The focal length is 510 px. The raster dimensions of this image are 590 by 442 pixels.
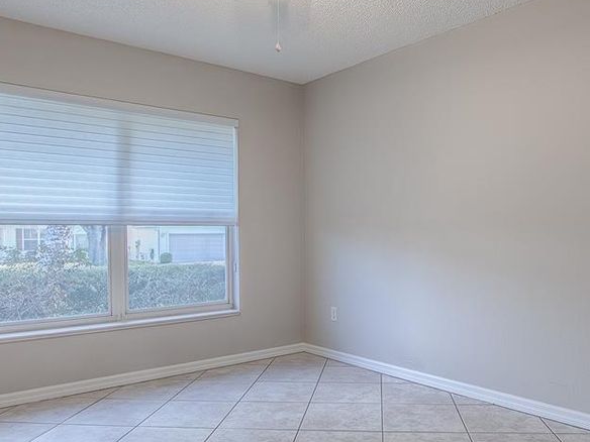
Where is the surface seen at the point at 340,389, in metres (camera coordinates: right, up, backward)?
(0.33, -1.20, -3.53)

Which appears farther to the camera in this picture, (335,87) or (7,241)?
(335,87)

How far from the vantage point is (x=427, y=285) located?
11.7ft

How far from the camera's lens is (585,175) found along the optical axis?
2.66m

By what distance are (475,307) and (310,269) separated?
1.81 metres

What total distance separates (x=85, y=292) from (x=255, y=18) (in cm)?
228

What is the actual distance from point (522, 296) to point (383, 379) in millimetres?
1295

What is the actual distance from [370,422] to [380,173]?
1.93 metres

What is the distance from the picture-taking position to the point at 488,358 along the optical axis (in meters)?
3.13

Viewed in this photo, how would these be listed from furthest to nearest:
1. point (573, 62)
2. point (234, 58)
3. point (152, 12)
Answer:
point (234, 58) > point (152, 12) > point (573, 62)

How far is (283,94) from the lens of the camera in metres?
4.72

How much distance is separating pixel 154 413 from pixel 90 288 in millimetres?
1182

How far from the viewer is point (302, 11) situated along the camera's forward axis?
10.6 feet

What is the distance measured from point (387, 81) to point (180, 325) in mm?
2527

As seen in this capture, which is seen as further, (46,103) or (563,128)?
(46,103)

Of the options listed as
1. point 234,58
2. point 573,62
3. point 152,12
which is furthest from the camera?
point 234,58

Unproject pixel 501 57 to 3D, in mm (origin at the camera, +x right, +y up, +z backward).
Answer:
(1317, 1043, -3120)

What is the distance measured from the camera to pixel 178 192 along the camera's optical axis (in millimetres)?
4207

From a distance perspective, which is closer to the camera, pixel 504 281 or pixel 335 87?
pixel 504 281

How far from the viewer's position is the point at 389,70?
154 inches

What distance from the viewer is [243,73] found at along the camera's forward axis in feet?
14.7

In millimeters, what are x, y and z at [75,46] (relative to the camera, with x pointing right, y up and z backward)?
(-1492, 1197, -3755)

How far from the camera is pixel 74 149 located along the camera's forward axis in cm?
376
